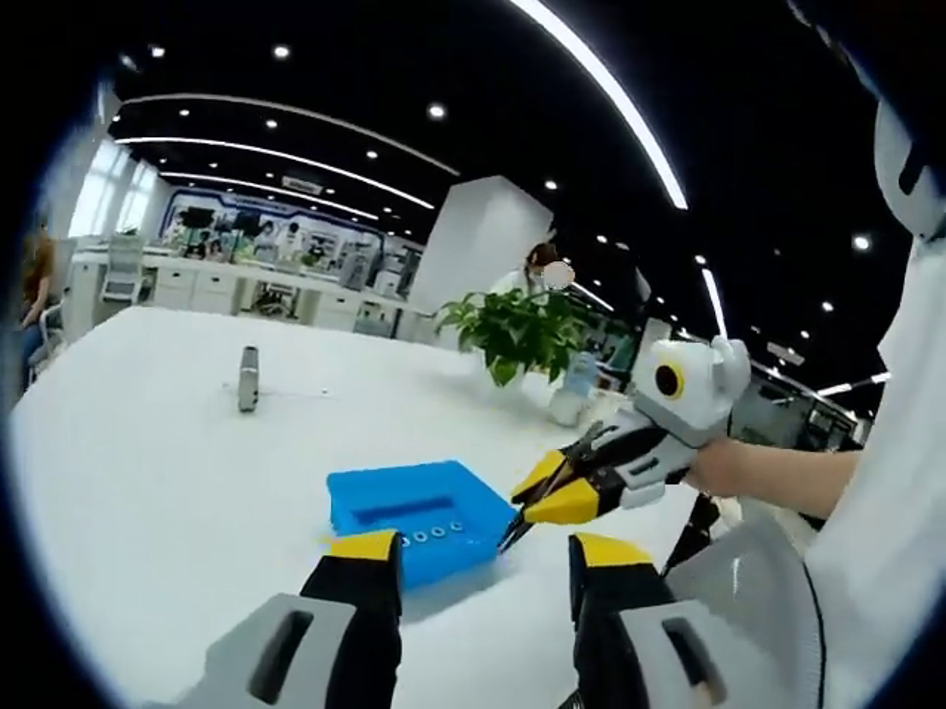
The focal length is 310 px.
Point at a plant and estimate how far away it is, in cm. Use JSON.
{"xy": [523, 331], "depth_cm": 70.2}
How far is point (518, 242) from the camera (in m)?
3.22
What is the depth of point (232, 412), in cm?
33.8
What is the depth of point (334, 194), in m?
3.98
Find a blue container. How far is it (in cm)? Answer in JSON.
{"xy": [451, 517], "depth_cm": 33.4}
